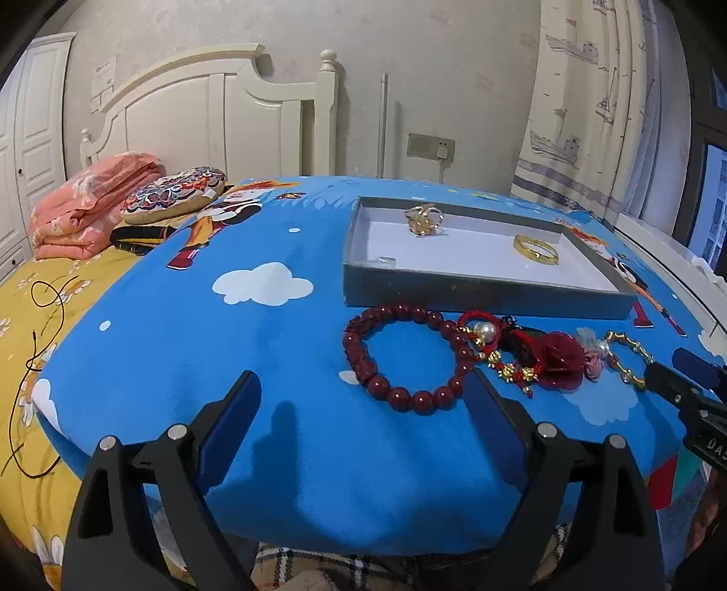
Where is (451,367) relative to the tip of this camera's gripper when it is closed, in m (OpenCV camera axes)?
(0.053, 0.005, 0.025)

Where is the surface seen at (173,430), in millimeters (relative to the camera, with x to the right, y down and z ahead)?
(-58, 40, 65)

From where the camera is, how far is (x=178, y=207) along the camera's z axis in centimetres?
61.1

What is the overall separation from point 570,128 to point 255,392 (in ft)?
3.03

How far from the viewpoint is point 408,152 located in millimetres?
919

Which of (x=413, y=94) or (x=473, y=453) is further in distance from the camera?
(x=413, y=94)

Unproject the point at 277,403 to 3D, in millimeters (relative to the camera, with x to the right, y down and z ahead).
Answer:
(-43, 53, 131)

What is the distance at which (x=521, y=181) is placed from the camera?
69.6 centimetres

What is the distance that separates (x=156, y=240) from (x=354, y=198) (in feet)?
1.77

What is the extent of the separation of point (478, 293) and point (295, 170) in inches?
37.49

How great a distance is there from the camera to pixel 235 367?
5.79 inches

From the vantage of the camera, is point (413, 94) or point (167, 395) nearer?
point (167, 395)

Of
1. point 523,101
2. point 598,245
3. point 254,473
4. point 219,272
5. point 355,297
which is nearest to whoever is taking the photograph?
point 254,473

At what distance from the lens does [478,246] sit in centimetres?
28.9

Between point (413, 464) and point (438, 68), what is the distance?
1106 mm

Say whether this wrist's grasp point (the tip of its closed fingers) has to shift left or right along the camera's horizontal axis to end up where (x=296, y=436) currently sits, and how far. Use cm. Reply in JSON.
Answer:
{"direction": "left", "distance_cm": 3.1}

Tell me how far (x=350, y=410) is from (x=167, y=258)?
260mm

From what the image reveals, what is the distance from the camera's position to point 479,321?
7.38 inches

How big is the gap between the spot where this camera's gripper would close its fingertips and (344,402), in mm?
19

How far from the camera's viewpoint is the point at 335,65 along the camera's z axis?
73.9 centimetres

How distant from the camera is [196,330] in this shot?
16.9 centimetres

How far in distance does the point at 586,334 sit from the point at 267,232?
330 mm

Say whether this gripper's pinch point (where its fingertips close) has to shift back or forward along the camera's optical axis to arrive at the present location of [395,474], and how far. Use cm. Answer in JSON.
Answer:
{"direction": "back", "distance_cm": 2.7}

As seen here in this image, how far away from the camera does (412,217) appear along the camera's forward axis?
0.999 ft

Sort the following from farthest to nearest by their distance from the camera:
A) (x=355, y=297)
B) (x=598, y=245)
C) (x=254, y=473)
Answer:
(x=598, y=245), (x=355, y=297), (x=254, y=473)

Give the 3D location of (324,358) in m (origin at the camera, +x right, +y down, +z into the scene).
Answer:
(-0.022, 0.034, 0.158)
